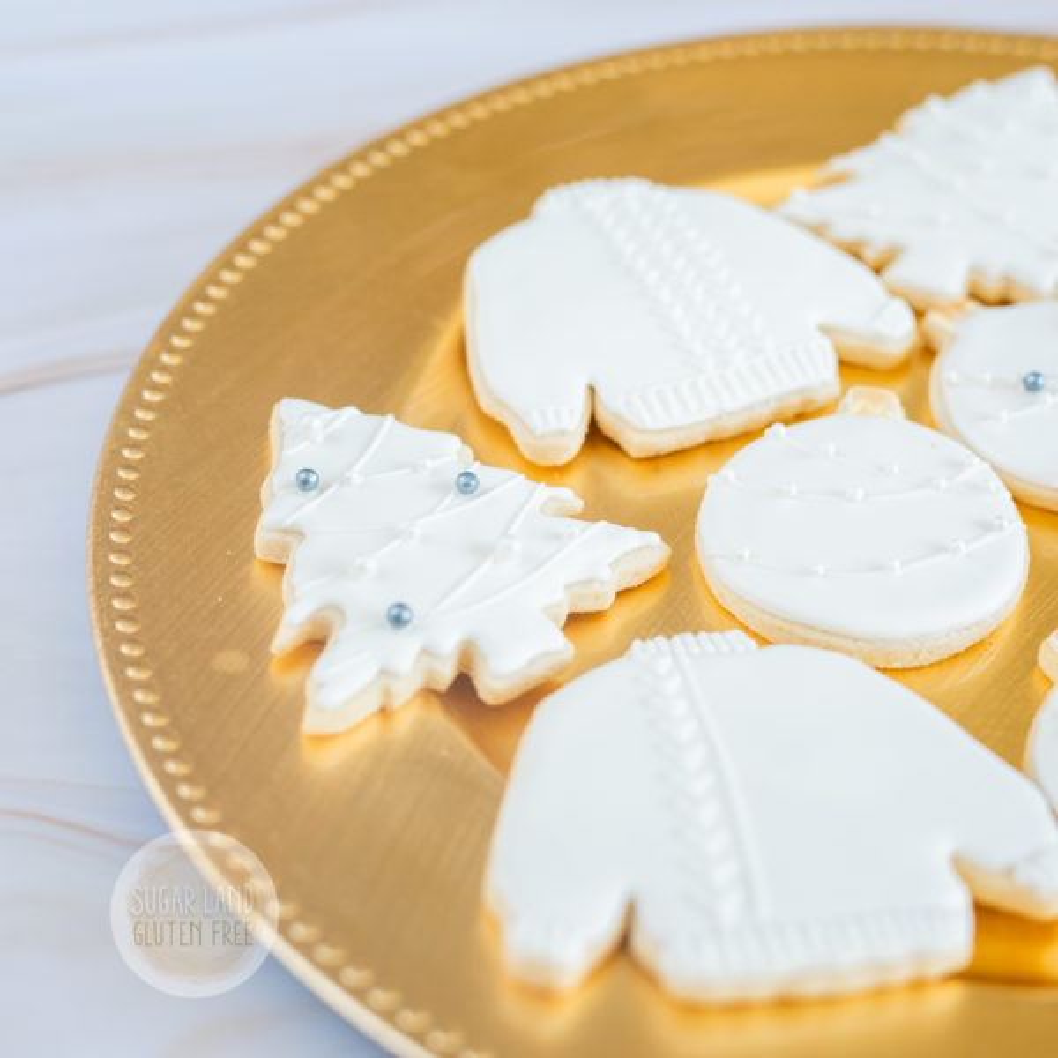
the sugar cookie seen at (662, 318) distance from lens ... 553 mm
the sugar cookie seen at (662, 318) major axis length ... 98 mm
